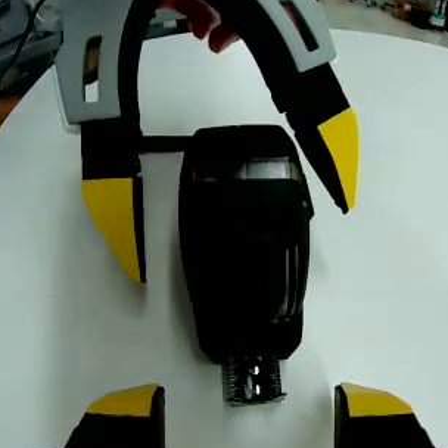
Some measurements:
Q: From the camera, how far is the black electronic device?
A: 0.094 m
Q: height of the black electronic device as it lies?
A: 0.084 m
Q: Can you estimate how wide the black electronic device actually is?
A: 0.042 m
